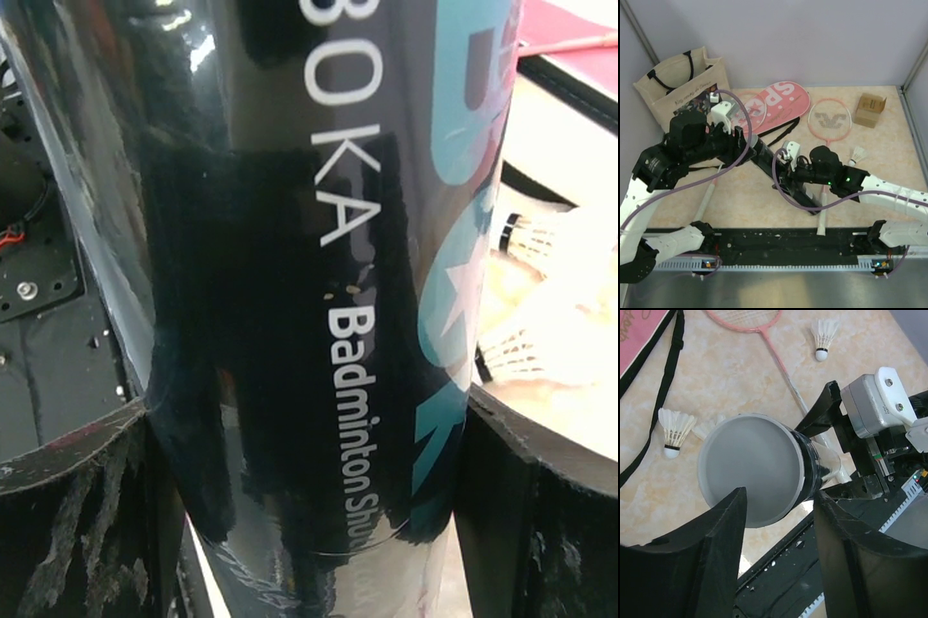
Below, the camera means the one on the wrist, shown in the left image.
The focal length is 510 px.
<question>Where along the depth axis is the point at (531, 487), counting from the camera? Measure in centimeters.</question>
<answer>approx. 8.1 cm</answer>
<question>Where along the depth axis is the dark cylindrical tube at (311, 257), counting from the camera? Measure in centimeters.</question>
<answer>approx. 6.7 cm</answer>
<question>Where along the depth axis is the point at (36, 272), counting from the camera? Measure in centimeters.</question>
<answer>approx. 38.2 cm</answer>
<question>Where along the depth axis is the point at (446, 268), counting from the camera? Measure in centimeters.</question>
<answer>approx. 7.7 cm</answer>
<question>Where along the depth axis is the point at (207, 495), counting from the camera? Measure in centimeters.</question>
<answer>approx. 9.9 cm</answer>
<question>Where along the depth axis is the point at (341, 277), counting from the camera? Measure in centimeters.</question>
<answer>approx. 7.0 cm</answer>
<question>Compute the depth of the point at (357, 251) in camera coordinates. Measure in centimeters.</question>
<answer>approx. 6.9 cm</answer>
